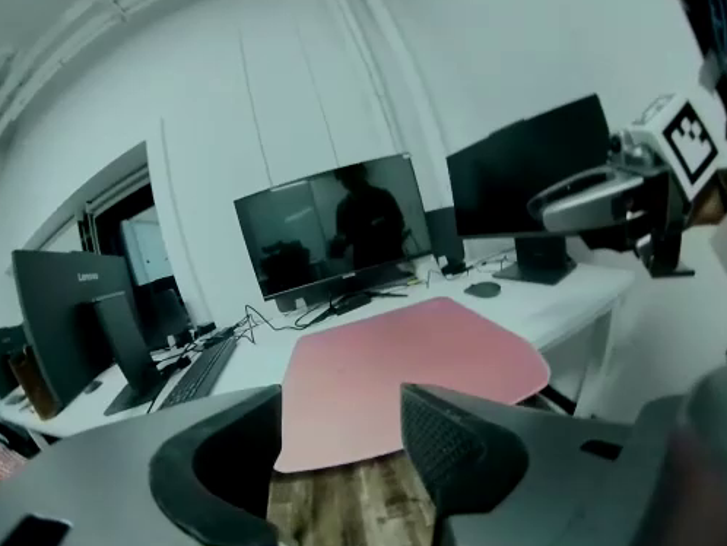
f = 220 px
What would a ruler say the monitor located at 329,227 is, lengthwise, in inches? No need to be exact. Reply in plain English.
The real-world length of the monitor located at 329,227 comes to approximately 24in.
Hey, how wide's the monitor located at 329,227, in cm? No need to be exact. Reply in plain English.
From the image, the width of the monitor located at 329,227 is estimated at 35cm.
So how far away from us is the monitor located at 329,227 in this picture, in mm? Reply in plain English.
The monitor located at 329,227 lies at roughly 708mm from the camera.
